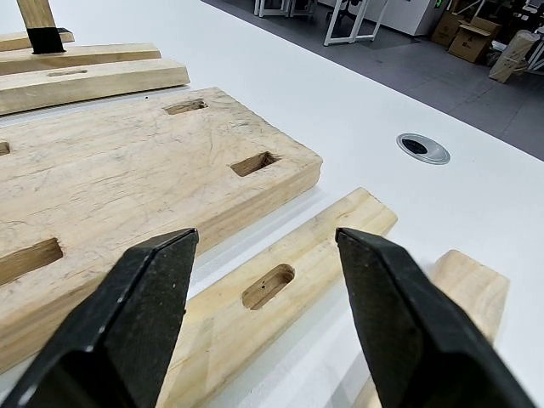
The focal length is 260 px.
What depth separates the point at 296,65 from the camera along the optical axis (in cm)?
40.1

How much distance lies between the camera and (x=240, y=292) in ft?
0.39

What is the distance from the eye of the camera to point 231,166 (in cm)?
17.2

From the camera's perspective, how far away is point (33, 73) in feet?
0.73

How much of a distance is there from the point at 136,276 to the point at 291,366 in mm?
92

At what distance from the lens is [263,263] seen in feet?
0.43

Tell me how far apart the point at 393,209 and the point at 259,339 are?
0.16 m

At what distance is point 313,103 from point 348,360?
11.37 inches

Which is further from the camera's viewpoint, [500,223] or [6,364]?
[500,223]

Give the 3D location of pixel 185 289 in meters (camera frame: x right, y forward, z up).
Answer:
(-0.030, 0.094, -0.025)

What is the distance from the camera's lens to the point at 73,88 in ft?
0.75

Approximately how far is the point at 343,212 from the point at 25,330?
164 mm

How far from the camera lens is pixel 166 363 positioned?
76mm

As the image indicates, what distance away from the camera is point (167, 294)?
0.08 meters

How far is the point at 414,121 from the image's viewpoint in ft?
1.08

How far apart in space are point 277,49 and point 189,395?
49.6cm

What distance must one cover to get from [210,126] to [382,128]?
0.21 metres

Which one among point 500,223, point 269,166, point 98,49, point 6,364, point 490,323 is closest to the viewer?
point 6,364

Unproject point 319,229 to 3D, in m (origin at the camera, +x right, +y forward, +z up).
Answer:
(0.029, 0.152, -0.005)

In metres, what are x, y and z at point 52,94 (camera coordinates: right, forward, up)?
(-0.187, 0.220, 0.108)

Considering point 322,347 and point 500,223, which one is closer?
point 322,347

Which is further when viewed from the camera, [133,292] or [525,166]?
[525,166]

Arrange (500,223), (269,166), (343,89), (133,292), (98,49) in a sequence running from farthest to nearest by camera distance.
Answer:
(343,89) → (98,49) → (500,223) → (269,166) → (133,292)
